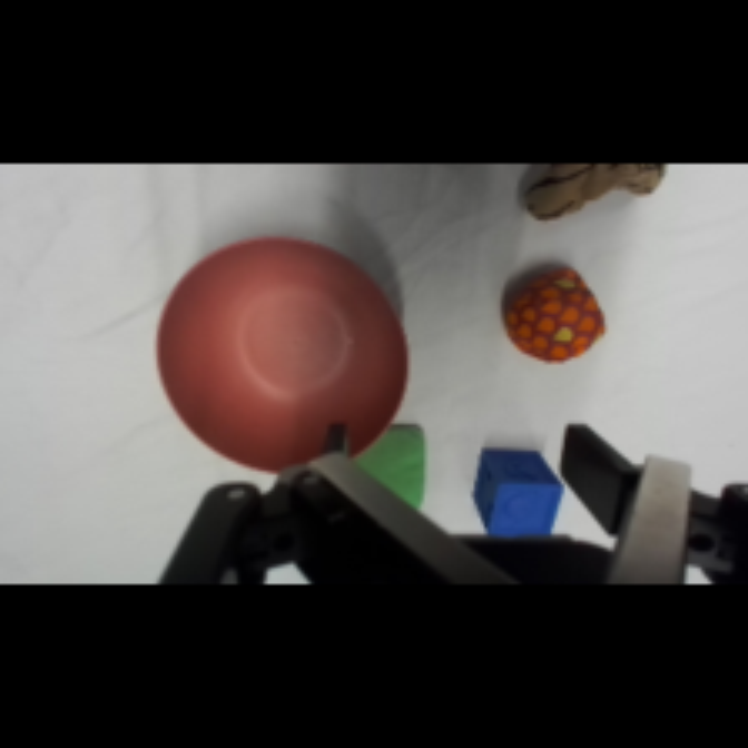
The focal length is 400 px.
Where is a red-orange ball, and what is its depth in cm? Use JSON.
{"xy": [555, 315], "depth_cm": 28.1}
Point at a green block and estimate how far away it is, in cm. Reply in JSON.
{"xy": [399, 462], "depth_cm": 34.7}
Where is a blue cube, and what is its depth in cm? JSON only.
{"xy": [515, 492], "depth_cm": 33.3}
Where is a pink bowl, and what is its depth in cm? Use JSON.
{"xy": [282, 352], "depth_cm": 33.8}
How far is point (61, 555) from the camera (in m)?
0.41
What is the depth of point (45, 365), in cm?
33.7
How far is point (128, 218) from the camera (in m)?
0.30
